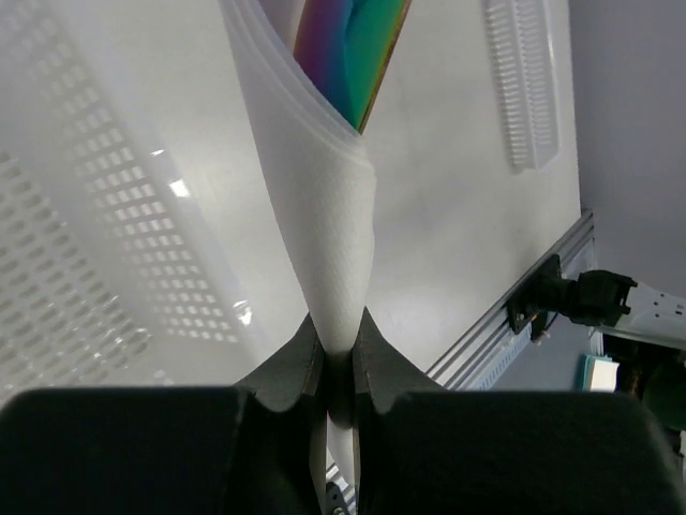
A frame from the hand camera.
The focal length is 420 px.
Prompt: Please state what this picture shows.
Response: The picture shows a black gripper holding a rolled white napkin-like wrap with a shiny, rainbow-coloured item tucked inside it, above a white surface.

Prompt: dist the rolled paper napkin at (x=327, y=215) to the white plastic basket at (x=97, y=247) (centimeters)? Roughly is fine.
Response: Going straight from the rolled paper napkin at (x=327, y=215) to the white plastic basket at (x=97, y=247) covers 27 cm.

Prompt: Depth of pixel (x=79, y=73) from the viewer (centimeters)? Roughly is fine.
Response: Looking through the camera, pixel (x=79, y=73) is about 27 cm away.

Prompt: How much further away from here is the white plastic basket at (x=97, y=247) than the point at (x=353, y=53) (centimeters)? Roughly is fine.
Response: Along the viewing axis, the white plastic basket at (x=97, y=247) lies beyond the point at (x=353, y=53) by 21 cm.

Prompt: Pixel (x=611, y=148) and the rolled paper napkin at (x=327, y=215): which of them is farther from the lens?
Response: Between pixel (x=611, y=148) and the rolled paper napkin at (x=327, y=215), the more distant from the lens is pixel (x=611, y=148).

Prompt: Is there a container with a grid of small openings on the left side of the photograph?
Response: Yes, there is a container with a grid of small openings on the left side.

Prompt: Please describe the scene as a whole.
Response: A black two-fingered gripper grasps a white rolled wrap containing a glossy, multicoloured item over a pale work surface. A white perforated container stands on the left, and a smaller pale ribbed container lies towards the upper right. Metal framing and black equipment are visible beyond the edge of the surface on the right.

